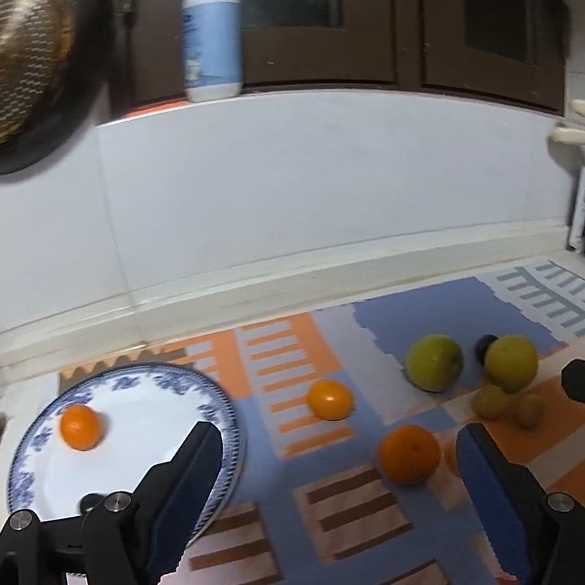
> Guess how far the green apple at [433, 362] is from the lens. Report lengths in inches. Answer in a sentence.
The green apple at [433, 362] lies at roughly 11 inches from the camera.
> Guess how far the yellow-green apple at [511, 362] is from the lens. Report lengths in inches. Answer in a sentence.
The yellow-green apple at [511, 362] lies at roughly 11 inches from the camera.
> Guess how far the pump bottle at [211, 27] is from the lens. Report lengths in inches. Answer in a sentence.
The pump bottle at [211, 27] lies at roughly 10 inches from the camera.
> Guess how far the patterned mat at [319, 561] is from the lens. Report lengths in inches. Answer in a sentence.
The patterned mat at [319, 561] lies at roughly 7 inches from the camera.
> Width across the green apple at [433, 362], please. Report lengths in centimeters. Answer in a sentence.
The green apple at [433, 362] measures 5 centimeters across.
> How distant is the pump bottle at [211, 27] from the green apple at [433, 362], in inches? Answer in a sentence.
The green apple at [433, 362] and the pump bottle at [211, 27] sit about 15 inches from each other.
